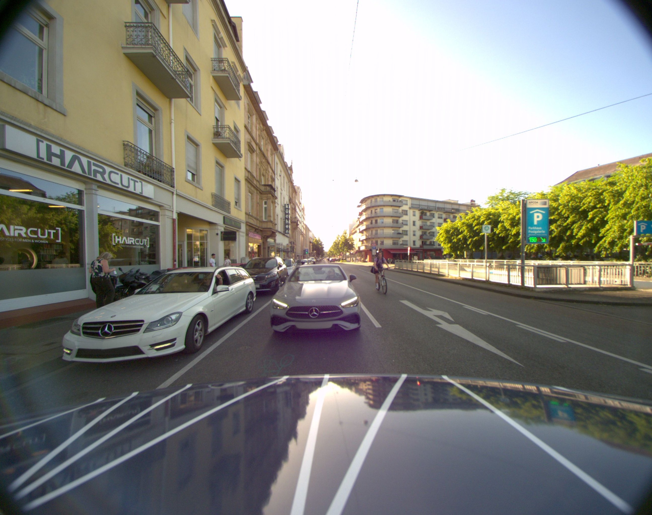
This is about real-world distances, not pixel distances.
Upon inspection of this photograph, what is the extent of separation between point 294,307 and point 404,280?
13.0m

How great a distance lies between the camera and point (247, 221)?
1947cm

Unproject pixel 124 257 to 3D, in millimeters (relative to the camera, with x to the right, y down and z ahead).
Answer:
(-9848, -100, 11133)

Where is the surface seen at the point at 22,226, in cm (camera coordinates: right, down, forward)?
(-1197, -133, 900)

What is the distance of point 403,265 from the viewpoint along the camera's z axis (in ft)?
84.0

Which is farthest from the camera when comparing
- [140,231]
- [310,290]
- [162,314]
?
[140,231]

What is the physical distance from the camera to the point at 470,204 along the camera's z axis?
73830 mm

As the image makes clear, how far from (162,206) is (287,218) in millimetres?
27076

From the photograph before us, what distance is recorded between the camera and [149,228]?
30.0 ft

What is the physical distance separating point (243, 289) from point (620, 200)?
24085mm

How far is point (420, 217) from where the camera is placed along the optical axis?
214 ft

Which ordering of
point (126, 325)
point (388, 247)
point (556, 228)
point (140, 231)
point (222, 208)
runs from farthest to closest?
point (388, 247)
point (556, 228)
point (222, 208)
point (140, 231)
point (126, 325)

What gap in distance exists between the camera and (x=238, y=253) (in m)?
17.9

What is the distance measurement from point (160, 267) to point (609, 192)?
27.1 metres

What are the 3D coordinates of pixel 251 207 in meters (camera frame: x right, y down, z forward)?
(-7.03, -4.86, 21.21)

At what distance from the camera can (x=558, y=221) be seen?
1967 cm

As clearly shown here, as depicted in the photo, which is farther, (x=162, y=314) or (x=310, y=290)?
(x=310, y=290)

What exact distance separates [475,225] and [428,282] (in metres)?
18.8

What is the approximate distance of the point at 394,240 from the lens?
62.2 metres

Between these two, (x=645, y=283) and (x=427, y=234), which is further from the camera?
(x=427, y=234)

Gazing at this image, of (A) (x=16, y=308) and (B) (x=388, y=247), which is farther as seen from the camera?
(B) (x=388, y=247)

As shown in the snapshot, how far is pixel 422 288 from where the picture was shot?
11893 mm

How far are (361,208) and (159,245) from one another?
205ft
